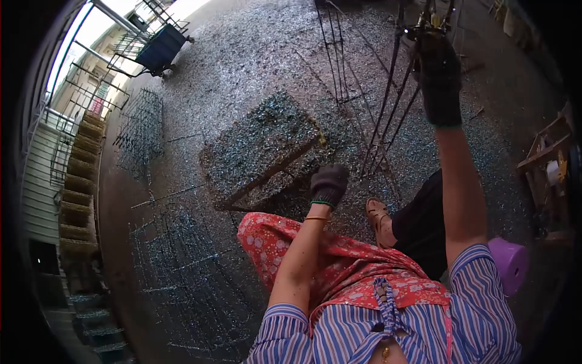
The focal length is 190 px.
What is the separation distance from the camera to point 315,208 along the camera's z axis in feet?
1.44

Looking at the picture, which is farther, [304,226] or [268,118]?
[268,118]

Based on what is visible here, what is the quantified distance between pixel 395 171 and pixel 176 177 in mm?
1383

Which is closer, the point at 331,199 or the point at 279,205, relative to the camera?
the point at 331,199

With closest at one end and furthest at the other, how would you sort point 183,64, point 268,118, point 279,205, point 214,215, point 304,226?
point 304,226 < point 268,118 < point 279,205 < point 214,215 < point 183,64

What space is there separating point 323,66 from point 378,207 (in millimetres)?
869

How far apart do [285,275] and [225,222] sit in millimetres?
741

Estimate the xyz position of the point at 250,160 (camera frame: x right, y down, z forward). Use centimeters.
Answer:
(-17.0, -8.3, 67.4)

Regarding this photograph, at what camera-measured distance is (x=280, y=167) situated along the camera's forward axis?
65.8 centimetres

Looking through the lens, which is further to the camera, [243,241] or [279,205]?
[279,205]

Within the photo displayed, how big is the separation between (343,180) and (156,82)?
9.257 ft

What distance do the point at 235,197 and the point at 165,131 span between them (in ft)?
4.17

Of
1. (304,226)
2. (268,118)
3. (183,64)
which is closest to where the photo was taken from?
(304,226)

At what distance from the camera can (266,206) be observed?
877 millimetres

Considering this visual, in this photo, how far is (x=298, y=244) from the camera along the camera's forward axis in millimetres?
365

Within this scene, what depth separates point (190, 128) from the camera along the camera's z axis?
121.4cm

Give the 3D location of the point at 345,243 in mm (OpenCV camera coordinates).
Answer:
(125, 157, 448)

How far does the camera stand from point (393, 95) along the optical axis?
0.81m

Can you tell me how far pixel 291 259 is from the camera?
341 millimetres

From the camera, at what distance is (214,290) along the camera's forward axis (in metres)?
0.77

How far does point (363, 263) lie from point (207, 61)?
1.97m

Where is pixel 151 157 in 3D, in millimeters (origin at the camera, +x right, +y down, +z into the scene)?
(-1281, -222, 1263)

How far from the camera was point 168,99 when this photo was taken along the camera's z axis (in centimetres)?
145.9
